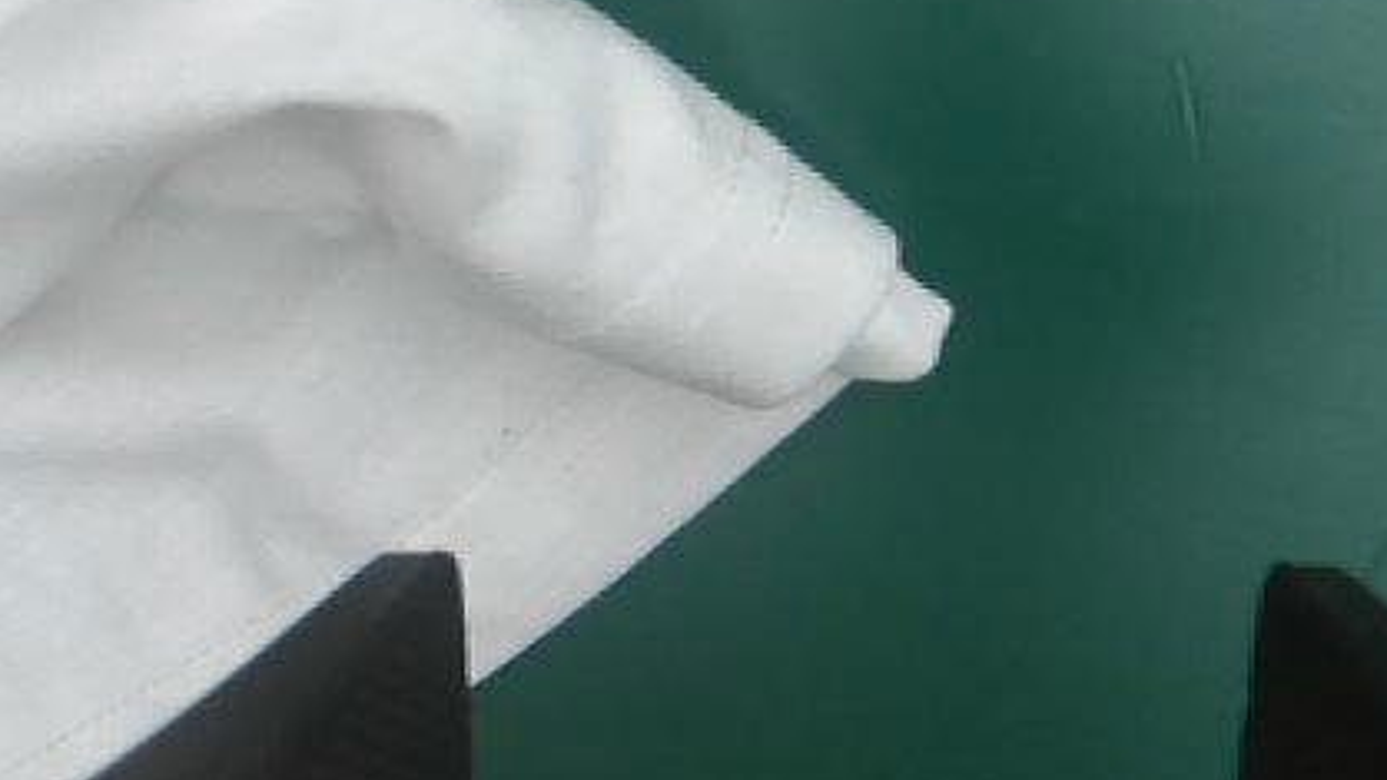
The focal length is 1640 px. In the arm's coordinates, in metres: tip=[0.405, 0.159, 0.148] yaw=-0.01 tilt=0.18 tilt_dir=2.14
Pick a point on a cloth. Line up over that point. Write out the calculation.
Cloth: pixel (250, 240)
Spot straight below the gripper: (906, 411)
Gap right in the picture ≈ -0.072 m
Gap up in the picture ≈ 0.018 m
Picture right, in the arm's axes = (cos(yaw), sin(yaw)) = (cos(-0.01), sin(-0.01)) = (1.000, -0.010)
Picture up, in the arm's axes = (-sin(yaw), cos(yaw)) = (0.010, 1.000)
Move = gap right * picture right + gap up * picture up = -0.072 * (1.000, -0.010) + 0.018 * (0.010, 1.000) = (-0.072, 0.019) m
New position = tip + move = (0.405, 0.159) + (-0.072, 0.019) = (0.333, 0.178) m
Length of the move = sqrt((-0.072)^2 + 0.019^2) = 0.074 m
Lined up already (within 0.02 m)? 0.074 >= 0.02, so no
